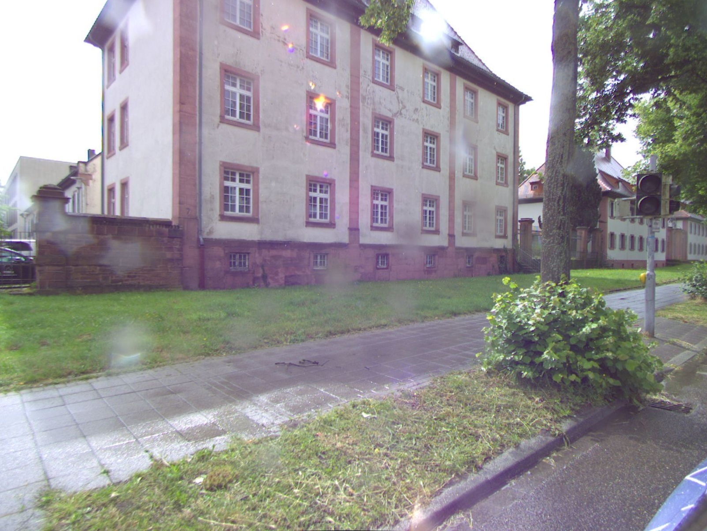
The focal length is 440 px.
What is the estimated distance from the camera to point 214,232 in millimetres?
15214

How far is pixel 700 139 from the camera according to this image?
16.1 metres

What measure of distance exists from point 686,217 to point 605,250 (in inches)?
1386

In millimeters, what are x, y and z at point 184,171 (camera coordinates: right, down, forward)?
(-5613, -2979, 14417)

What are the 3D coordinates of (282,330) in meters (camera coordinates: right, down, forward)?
(-1.19, 1.04, 7.34)

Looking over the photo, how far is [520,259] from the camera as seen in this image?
30.0m

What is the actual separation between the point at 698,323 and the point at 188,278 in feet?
46.0

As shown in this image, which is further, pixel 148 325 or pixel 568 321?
pixel 148 325

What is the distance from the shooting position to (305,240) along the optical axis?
1787 cm

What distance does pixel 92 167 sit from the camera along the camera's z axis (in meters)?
25.1

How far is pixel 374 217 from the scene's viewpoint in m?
23.6

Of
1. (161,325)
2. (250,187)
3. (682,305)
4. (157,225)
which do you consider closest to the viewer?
(161,325)

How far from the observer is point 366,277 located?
20.1m

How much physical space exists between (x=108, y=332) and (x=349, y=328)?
3.85 metres

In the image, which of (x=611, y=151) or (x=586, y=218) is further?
(x=611, y=151)

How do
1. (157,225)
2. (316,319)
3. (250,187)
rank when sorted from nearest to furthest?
(316,319)
(157,225)
(250,187)

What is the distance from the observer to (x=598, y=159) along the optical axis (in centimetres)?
4008

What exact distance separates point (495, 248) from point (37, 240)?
78.0 feet

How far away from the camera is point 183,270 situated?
14.4 m

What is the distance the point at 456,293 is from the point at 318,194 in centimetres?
778

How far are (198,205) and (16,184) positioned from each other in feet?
206

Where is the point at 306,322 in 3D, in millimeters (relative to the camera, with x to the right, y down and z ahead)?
(-845, 999, 7937)

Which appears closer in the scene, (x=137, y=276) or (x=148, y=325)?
(x=148, y=325)
